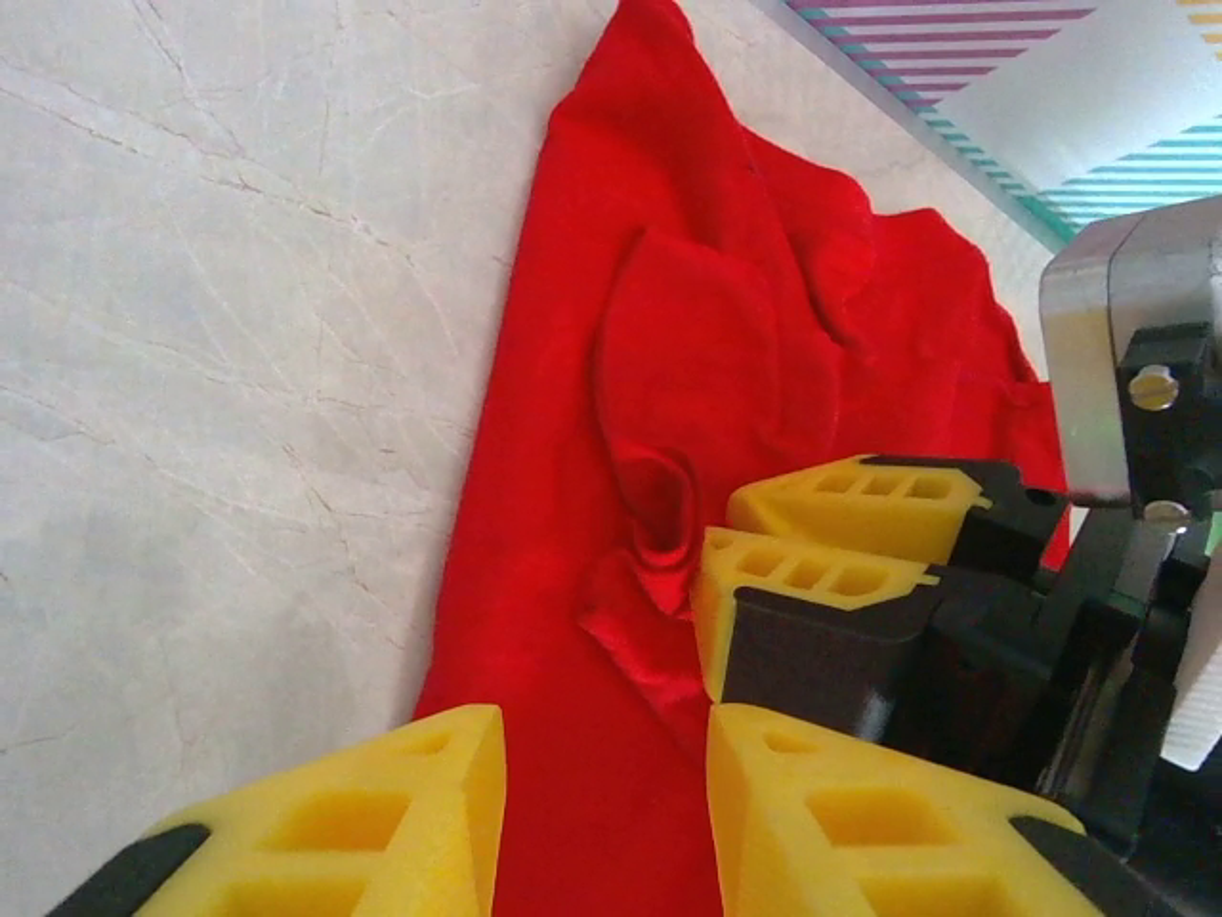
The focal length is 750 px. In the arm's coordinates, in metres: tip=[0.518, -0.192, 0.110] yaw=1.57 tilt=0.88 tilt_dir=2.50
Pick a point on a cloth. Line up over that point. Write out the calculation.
Cloth: pixel (707, 344)
Spot straight below the gripper: (376, 693)
Offset right in the image ≈ 0.082 m
Offset up in the image ≈ 0.091 m
Image right, in the arm's axes = (cos(yaw), sin(yaw)) = (cos(1.57), sin(1.57)) = (0.001, 1.000)
Image up, in the arm's axes = (-sin(yaw), cos(yaw)) = (-1.000, 0.001)
Move = offset right · image right + offset up · image up = 0.082 · (0.001, 1.000) + 0.091 · (-1.000, 0.001) = (-0.091, 0.082) m
Goal = tip + move = (0.518, -0.192) + (-0.091, 0.082) = (0.427, -0.110) m
Distance to move = √((-0.091)² + 0.082²) = 0.122 m
Lined up already (within 0.02 m)? 0.122 ≥ 0.02, so no
